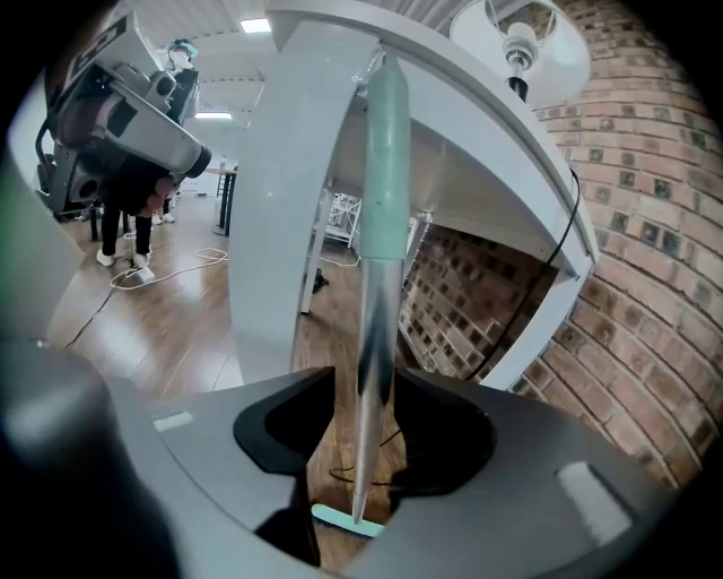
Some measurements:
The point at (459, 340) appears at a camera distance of 0.58 m.
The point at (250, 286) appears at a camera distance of 0.10 m.
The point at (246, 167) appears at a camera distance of 0.07 m.
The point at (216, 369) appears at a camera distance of 0.48 m.
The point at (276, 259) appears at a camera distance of 0.10 m.
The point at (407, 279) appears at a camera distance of 1.01 m.
